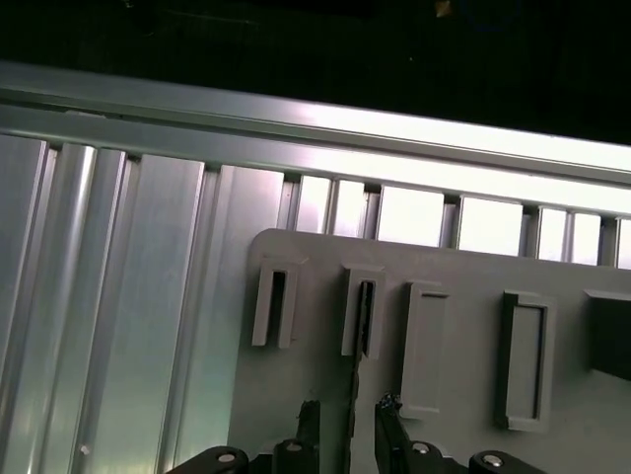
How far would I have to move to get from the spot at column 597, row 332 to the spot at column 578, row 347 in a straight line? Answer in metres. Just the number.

0.011

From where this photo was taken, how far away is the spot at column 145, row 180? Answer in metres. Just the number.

0.189

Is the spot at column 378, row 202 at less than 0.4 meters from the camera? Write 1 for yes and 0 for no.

1

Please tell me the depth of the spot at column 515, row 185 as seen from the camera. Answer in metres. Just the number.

0.193

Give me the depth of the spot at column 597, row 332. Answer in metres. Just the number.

0.178

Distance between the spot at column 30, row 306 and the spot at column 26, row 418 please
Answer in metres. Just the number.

0.052

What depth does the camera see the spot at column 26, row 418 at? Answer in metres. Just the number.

0.181

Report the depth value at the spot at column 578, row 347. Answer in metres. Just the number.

0.183

